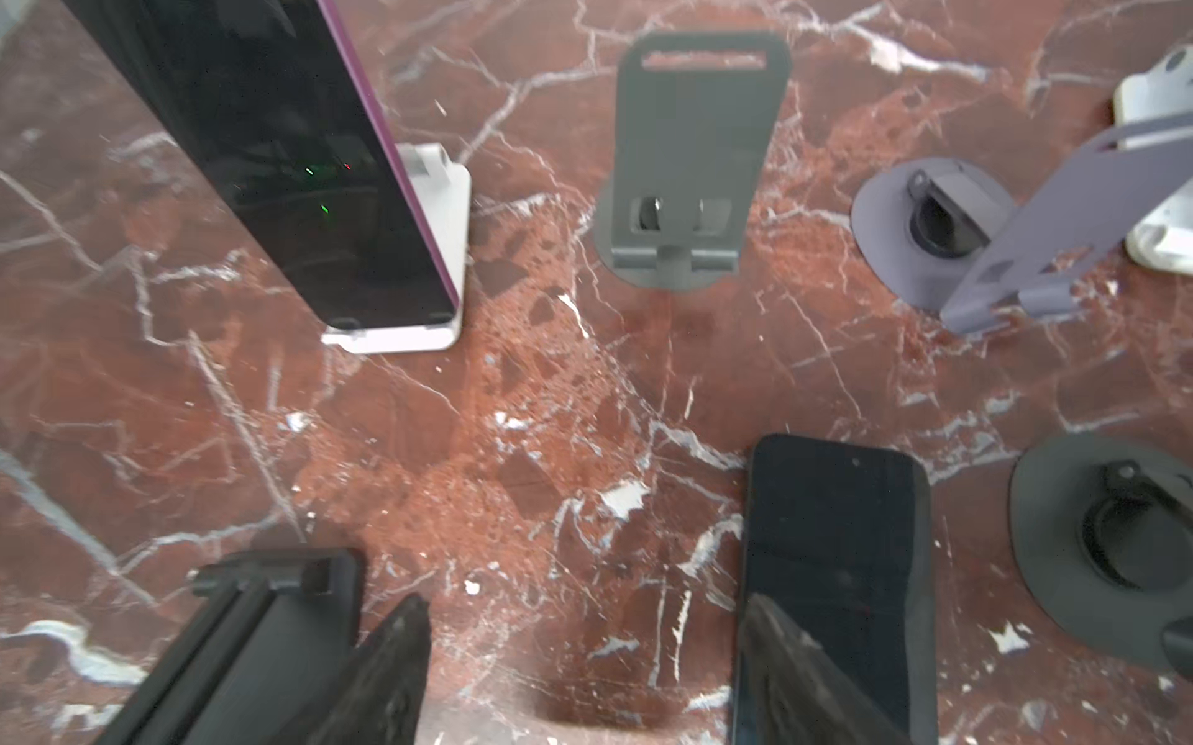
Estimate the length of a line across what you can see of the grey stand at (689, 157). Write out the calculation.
Real span: about 5.7 cm
Edge pixels: (616, 145), (760, 169)
Apparent span = sqrt((760 - 616)^2 + (169 - 145)^2) = 146 px
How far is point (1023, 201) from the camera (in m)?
0.219
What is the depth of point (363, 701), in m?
0.068
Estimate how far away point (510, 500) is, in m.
0.198
